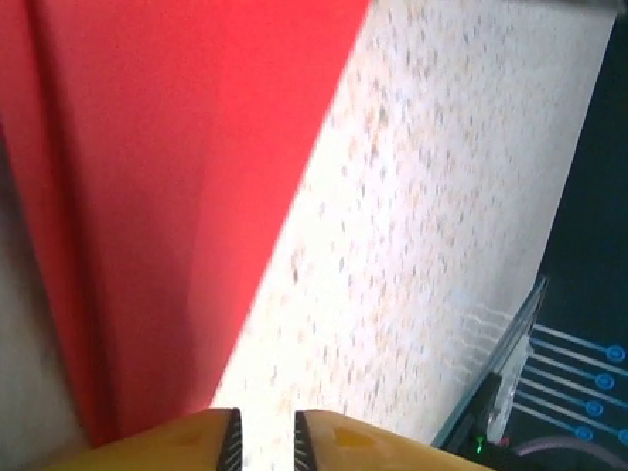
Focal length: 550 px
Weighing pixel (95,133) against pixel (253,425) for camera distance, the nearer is pixel (95,133).
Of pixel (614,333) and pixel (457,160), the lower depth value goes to pixel (457,160).
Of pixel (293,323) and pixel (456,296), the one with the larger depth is pixel (456,296).
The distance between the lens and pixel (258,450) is 128 millimetres.
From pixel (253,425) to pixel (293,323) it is 24 millimetres.
